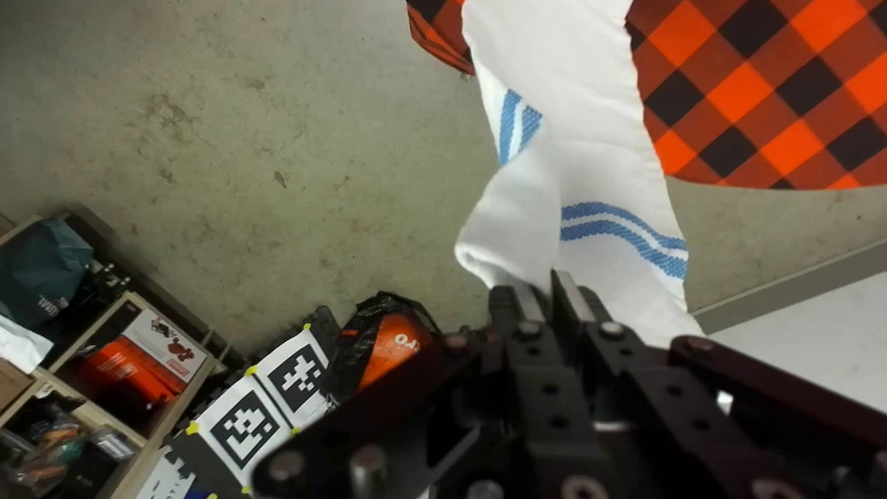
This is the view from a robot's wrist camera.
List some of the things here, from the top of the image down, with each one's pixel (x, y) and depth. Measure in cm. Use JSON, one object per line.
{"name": "orange black checkered tablecloth", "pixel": [790, 94], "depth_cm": 45.5}
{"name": "dark green bag", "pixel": [44, 265], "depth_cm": 142.3}
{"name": "black plastic bag", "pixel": [387, 328], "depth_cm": 151.1}
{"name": "orange package", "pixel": [115, 362], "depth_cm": 153.8}
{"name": "orange package", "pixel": [162, 373], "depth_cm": 159.1}
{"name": "white paper sheet", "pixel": [290, 375], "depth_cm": 164.5}
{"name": "wooden storage shelf", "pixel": [130, 475], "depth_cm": 138.6}

